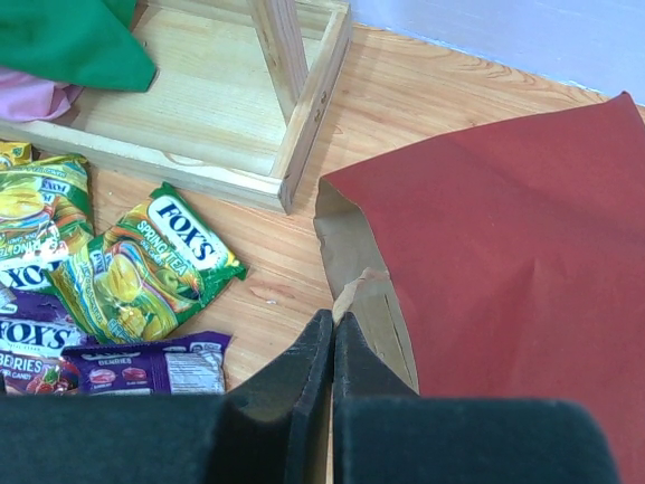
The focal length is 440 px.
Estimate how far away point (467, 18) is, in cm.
46.3
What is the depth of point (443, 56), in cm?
50.5
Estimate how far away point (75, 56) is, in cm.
44.8
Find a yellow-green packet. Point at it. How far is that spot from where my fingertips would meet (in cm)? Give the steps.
Where the fingertips would meet: at (335, 322), depth ≈ 14.9 cm
Yellow-green packet: at (148, 274), depth ≈ 41.2 cm
Forward = object depth − fingertip depth = 41.2 − 14.9 = 26.3 cm
Right of the fingertips ≈ -19.0 cm
Down from the fingertips ≈ -1.1 cm
Distance = √(forward² + right² + down²) = √(26.3² + (-19.0)² + (-1.1)²) = 32.5 cm
